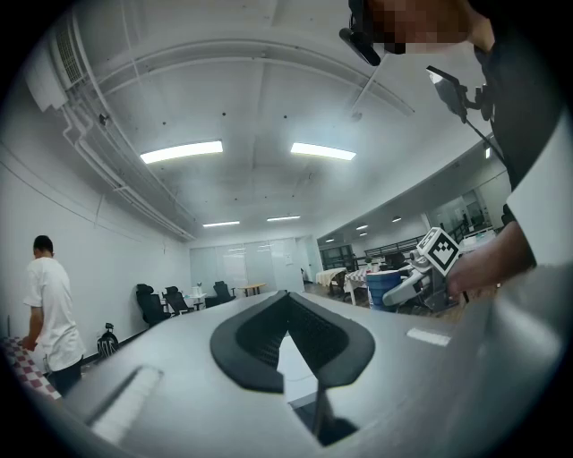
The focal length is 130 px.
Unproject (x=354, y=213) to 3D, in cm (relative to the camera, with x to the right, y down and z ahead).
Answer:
(217.4, -45.0, 398.6)

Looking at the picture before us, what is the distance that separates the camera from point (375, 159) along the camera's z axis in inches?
116.31

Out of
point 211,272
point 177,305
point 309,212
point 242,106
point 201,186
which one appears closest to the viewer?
point 242,106

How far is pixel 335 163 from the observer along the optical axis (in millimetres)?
3657

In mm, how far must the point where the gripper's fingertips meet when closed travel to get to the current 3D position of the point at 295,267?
5858

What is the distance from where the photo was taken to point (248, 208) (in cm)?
548.9

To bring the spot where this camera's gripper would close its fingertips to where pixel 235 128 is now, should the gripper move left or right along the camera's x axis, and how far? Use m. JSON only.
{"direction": "left", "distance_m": 0.972}

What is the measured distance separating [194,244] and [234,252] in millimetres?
1732

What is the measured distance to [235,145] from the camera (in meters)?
2.571

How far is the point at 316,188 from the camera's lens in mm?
4947

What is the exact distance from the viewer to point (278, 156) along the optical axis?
3151mm

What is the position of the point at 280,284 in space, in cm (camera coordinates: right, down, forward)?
(-22.3, 238.3, 534.0)

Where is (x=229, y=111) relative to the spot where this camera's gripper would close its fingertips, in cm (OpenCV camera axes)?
(-98.3, -206.9, 169.8)

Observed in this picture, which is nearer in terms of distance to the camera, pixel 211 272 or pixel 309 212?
pixel 211 272

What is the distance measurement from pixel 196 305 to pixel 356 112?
4.744m

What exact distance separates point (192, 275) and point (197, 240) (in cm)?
149.0

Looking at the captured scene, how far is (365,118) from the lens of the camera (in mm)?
2149

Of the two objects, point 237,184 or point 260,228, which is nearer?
point 237,184

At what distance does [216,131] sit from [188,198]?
2777 millimetres

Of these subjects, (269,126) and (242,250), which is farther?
(242,250)

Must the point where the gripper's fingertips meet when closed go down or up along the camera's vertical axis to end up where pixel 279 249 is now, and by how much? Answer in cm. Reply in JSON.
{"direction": "down", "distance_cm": 88.3}

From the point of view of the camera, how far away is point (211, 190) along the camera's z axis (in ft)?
12.701

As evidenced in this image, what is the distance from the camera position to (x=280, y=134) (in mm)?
2538

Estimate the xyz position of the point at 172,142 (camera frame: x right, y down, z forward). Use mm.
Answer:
(-2298, -1722, 1977)

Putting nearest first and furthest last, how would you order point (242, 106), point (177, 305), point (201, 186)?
1. point (242, 106)
2. point (177, 305)
3. point (201, 186)

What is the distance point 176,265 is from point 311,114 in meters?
5.836

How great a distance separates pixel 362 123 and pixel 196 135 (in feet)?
11.439
